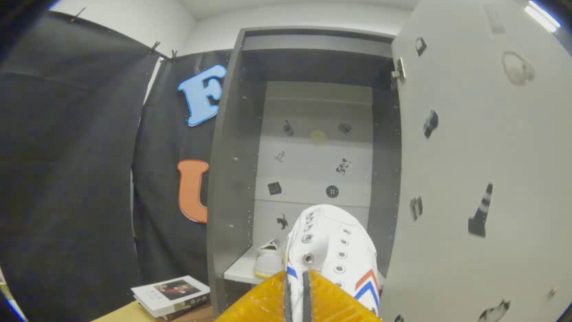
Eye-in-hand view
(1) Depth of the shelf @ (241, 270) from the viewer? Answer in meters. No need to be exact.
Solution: 0.44m
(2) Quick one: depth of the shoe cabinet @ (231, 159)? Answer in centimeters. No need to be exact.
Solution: 47cm
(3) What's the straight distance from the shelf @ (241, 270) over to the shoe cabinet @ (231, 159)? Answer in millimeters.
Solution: 279mm
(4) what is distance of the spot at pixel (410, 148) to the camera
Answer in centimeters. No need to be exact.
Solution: 34cm
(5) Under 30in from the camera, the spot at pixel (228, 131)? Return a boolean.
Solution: true
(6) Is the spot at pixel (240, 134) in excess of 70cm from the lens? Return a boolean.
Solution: false
